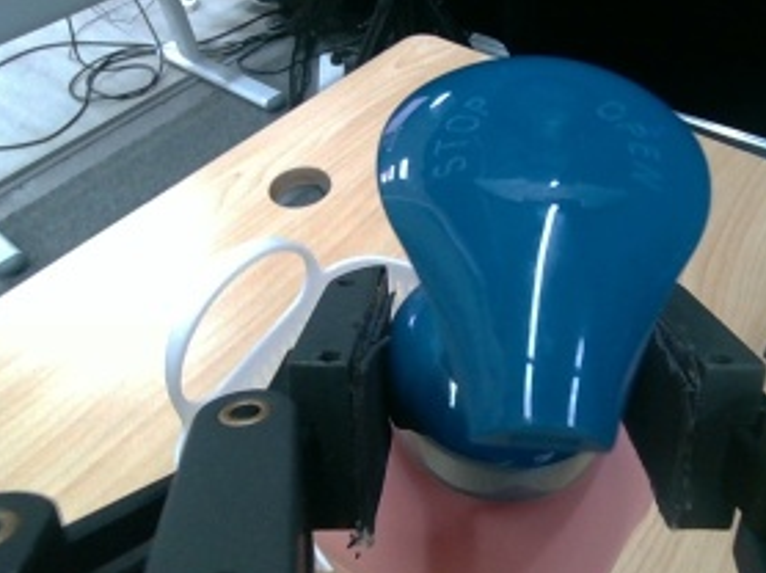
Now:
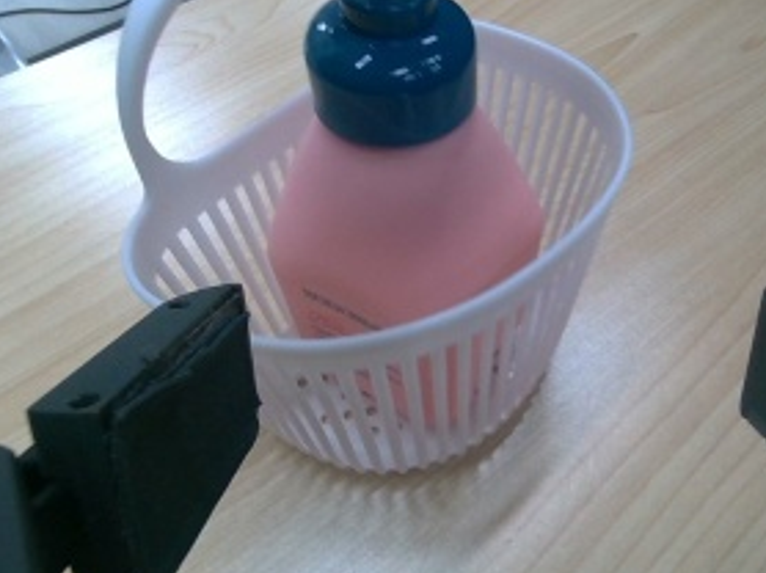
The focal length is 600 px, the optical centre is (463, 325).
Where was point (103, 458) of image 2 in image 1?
on the gripper
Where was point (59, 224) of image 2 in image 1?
[82, 413]
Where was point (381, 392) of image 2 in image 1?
hidden
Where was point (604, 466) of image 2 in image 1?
hidden
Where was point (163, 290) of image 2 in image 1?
hidden
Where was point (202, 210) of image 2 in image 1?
hidden
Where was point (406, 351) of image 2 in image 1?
hidden
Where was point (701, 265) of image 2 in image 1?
hidden
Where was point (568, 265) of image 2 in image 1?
hidden
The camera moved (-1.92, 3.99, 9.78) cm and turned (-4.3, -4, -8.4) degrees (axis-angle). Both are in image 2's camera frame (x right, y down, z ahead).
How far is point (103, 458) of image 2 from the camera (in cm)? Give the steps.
Match in image 1: it moves with the camera, so can't triangulate
Estimated depth: about 6.5 cm
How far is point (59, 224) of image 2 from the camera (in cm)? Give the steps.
Match in image 1: (82, 413)
Lens distortion: small
Corrected for the turn = (82, 413) rotated by (4.3, 4, 8.4) degrees = (135, 314)
Shift in y = 314 - 224 = 90 px
Pixels from centre = 314 - 325 = -11 px
Depth = (focal length * move down - pixels from centre * move ahead) / shift = (600 * 3.99 - (-11) * 9.78) / 90 = (2394 - (-107.58)) / 90 = 2501.58 / 90 = 27.8 cm
